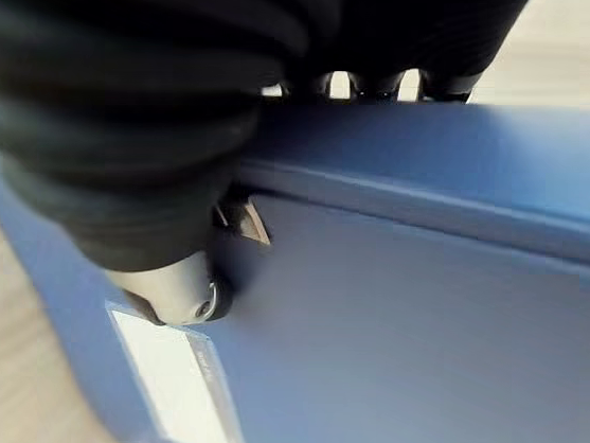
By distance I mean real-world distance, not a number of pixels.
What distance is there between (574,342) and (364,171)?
6.2cm

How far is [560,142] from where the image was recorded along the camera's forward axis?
79mm

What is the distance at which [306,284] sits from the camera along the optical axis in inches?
3.78

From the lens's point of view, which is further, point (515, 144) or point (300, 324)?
point (300, 324)

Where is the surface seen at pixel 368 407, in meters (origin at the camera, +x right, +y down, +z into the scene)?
(0.024, 0.062, 0.108)

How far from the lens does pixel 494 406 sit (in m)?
0.09

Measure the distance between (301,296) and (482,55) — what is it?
81 millimetres

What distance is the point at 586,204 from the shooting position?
0.07 metres

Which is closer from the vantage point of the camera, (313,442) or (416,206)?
(416,206)

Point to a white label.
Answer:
[180, 389]

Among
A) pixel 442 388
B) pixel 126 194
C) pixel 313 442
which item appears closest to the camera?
pixel 126 194

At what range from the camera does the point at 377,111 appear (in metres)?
0.09

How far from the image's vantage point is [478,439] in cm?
10.0

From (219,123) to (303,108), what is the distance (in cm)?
3.9

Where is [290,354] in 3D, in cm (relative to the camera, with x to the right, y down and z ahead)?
(-0.1, 4.4, 10.9)

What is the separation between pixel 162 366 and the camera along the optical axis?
141 mm

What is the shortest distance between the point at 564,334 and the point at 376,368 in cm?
4.8

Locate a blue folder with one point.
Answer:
(435, 319)

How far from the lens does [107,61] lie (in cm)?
4.9
